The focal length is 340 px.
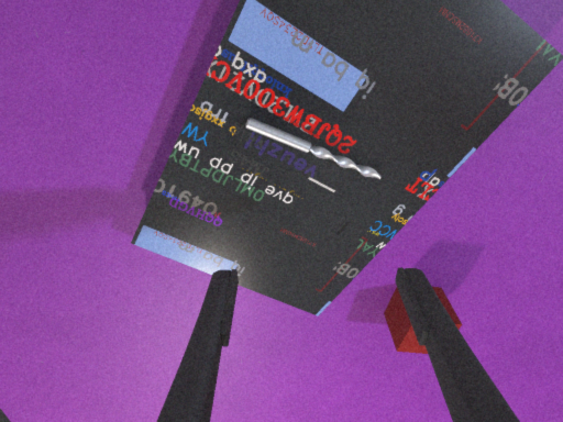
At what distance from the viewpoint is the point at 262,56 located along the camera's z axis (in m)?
0.139

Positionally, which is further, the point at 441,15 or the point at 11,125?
the point at 11,125

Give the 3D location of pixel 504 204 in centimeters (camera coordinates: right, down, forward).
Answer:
(13.2, -0.4, 20.4)

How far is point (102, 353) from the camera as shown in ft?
0.892

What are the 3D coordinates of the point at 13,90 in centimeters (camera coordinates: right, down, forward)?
(-12.6, -5.7, 16.2)

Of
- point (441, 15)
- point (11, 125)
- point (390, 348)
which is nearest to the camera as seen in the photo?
point (441, 15)

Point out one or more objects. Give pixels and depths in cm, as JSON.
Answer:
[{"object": "book", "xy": [345, 102], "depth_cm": 15.0}]

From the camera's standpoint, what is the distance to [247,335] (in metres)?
0.264

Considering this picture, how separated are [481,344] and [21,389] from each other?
387 millimetres

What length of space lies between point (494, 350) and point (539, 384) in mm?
79

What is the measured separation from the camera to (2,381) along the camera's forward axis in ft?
0.949

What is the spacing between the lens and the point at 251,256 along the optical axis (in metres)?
0.196

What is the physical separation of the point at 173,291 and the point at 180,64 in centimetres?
14.9

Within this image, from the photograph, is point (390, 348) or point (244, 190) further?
point (390, 348)

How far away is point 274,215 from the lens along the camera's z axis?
0.181 m

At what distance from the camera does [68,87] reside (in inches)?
6.37

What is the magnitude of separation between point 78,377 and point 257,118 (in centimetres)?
27.7

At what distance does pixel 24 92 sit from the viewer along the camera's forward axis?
16.3 cm
